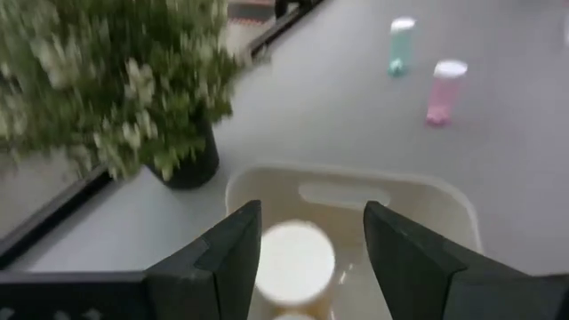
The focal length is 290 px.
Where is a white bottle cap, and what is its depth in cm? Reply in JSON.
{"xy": [293, 261], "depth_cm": 16.1}
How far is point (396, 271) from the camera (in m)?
0.08
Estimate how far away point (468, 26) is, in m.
0.45
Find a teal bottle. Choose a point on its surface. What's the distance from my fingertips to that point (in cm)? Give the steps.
Where the fingertips would meet: pixel (313, 213), depth ≈ 11.0 cm
Teal bottle: pixel (401, 44), depth ≈ 36.3 cm
Forward = object depth − fingertip depth = 36.3 − 11.0 = 25.3 cm
Right of the fingertips ≈ 13.5 cm
Down from the fingertips ≈ -16.9 cm
Straight-line distance = √(forward² + right² + down²) = √(25.3² + 13.5² + (-16.9)²) = 33.3 cm
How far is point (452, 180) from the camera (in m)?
0.26
